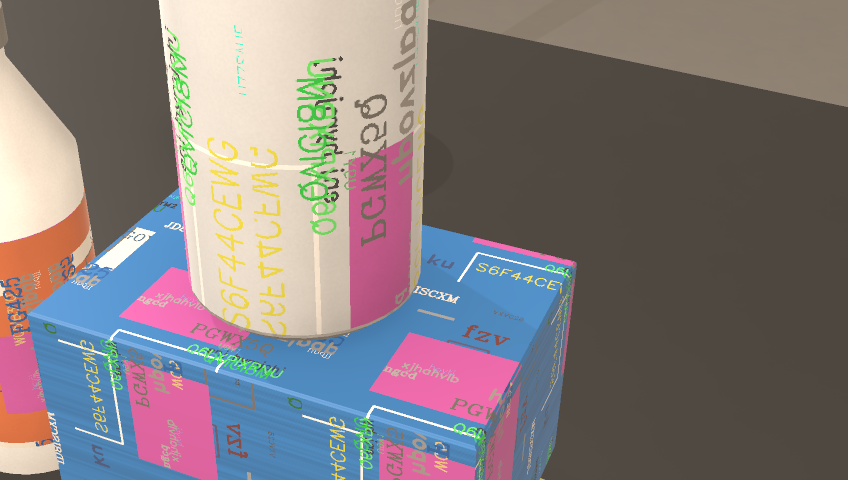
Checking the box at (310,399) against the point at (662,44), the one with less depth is the box at (310,399).
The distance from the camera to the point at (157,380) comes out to 30.3 cm.
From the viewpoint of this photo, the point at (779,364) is 54.4 cm away.
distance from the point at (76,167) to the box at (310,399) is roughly 19.0 cm
